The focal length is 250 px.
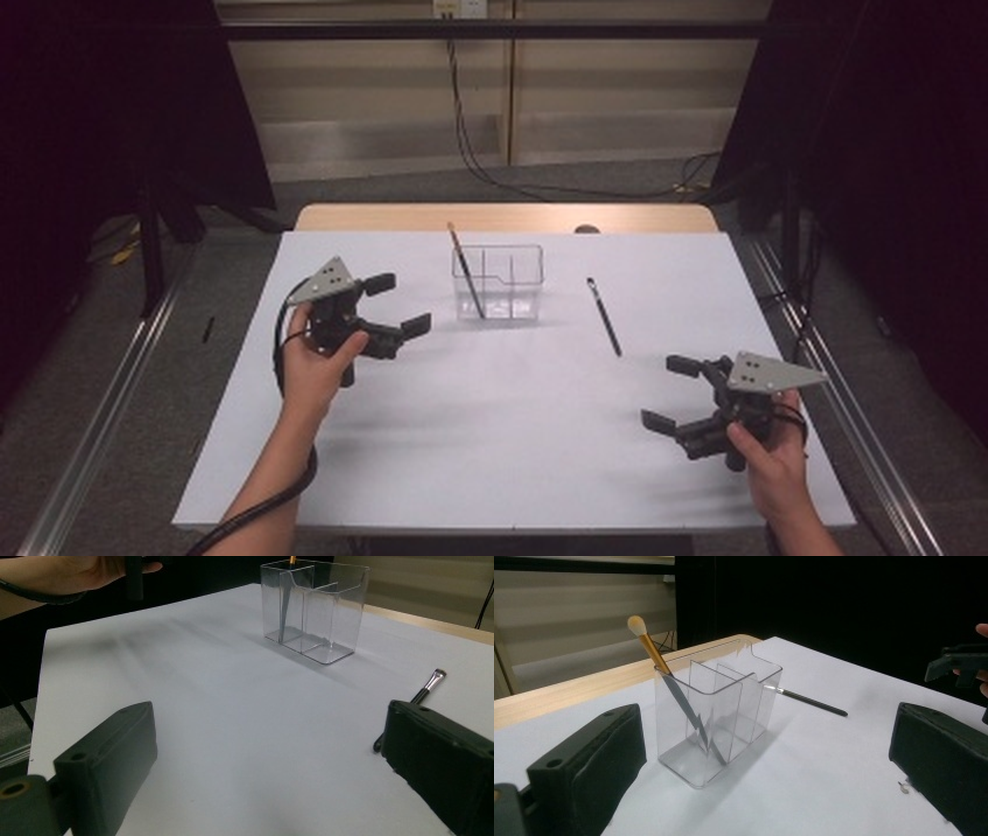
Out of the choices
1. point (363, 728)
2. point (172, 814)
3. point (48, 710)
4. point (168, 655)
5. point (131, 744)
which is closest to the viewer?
point (131, 744)

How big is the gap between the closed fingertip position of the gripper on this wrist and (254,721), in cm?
12.4

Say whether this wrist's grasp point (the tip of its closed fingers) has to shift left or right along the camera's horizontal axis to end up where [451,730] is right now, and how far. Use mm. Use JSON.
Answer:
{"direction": "right", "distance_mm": 46}

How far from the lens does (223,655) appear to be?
0.35m

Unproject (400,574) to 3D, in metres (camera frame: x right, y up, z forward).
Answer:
(0.810, 0.640, 1.324)

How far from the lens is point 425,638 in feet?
1.13

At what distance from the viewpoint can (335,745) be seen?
0.20 m

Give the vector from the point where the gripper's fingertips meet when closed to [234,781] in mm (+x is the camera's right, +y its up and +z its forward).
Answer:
(-17, -56, 71)

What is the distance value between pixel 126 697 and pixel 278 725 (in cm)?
17.5

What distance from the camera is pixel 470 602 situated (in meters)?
1.14

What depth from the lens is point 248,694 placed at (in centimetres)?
27.0

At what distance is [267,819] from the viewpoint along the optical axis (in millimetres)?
159

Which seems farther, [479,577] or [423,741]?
[479,577]

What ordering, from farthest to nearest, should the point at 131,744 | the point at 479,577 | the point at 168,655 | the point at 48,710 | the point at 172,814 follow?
the point at 479,577, the point at 168,655, the point at 48,710, the point at 172,814, the point at 131,744

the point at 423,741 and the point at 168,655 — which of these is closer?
the point at 423,741

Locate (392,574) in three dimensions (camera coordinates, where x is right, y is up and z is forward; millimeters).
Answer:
(786, 649, 1358)

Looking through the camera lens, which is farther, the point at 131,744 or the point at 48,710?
the point at 48,710

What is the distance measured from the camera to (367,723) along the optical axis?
0.22 m

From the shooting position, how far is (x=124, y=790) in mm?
63

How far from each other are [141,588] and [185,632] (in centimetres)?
9.3

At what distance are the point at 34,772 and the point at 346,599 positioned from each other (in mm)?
331

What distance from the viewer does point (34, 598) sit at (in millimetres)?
338

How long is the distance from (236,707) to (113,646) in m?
0.27

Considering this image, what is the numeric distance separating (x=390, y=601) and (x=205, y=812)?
1620mm

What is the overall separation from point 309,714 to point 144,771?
18.6 centimetres

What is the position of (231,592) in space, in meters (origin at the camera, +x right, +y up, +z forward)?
(-0.038, 0.253, 0.622)

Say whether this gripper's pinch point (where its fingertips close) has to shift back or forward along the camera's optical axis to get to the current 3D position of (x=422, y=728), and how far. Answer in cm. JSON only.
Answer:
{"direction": "back", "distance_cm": 4.0}
